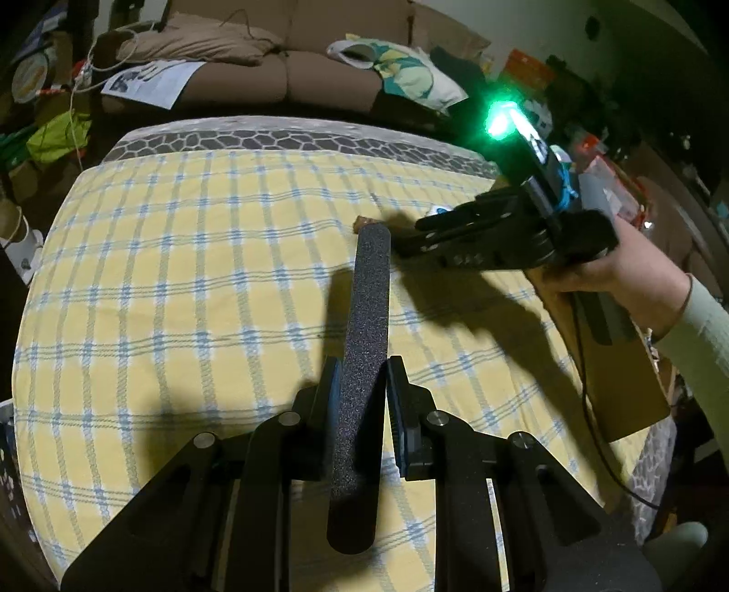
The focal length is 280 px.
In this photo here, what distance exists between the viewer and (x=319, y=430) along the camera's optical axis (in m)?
0.07

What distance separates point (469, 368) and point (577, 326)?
0.537 feet

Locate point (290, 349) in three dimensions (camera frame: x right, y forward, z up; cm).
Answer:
(-4.3, 16.2, -3.3)

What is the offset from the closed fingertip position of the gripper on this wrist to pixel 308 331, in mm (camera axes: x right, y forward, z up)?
(-34, 43, 12)

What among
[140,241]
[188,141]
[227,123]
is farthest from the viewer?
[227,123]

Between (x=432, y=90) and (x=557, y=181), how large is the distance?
881mm

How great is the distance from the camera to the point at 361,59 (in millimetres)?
802

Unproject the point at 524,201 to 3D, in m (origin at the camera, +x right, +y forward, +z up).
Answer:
(0.090, 0.131, 0.052)

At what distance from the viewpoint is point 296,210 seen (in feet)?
0.77

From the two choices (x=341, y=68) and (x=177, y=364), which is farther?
(x=341, y=68)

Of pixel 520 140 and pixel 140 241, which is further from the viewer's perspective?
pixel 140 241

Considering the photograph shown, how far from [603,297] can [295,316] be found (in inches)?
8.46

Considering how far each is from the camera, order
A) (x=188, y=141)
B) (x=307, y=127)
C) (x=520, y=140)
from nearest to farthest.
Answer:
(x=520, y=140)
(x=188, y=141)
(x=307, y=127)

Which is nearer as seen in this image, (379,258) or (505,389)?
(379,258)

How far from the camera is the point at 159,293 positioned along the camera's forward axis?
0.496 ft

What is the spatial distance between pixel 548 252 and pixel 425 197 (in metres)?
0.22

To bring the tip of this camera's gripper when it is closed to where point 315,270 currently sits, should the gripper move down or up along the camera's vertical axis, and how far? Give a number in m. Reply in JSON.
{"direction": "up", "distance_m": 0.053}

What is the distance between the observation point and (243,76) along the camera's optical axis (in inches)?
22.17

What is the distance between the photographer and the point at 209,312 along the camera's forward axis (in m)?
0.16

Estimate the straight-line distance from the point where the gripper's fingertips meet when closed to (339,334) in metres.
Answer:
0.05

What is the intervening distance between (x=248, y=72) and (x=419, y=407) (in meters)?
0.90

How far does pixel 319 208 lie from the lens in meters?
0.24

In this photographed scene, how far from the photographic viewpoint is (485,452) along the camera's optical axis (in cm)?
6.4

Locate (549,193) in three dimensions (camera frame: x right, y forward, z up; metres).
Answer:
(0.099, 0.118, 0.054)

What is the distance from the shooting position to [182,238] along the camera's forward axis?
18.0 cm

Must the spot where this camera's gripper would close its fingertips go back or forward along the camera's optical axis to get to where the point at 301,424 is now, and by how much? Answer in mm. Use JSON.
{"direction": "back", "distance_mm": 56}
